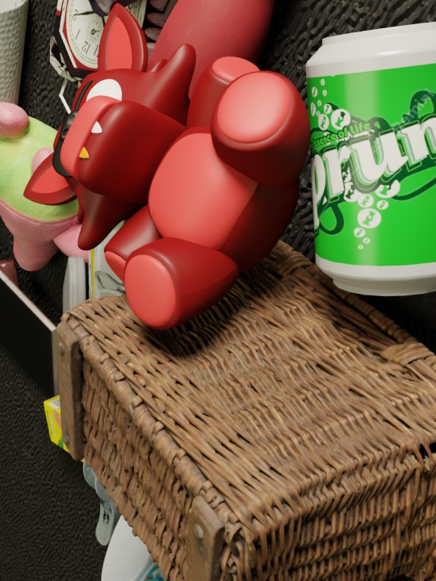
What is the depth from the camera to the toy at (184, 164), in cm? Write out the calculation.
Edge pixels: (184, 0), (182, 322)
Actual span across the line of sight ~ 20.5 cm
Apparent span = sqrt((184 - 182)**2 + (322 - 0)**2) = 322 px
Focal length ~ 740 px
Distance from the camera = focal length * actual span / apparent span = 740 * 20.5 / 322 = 47.1 cm
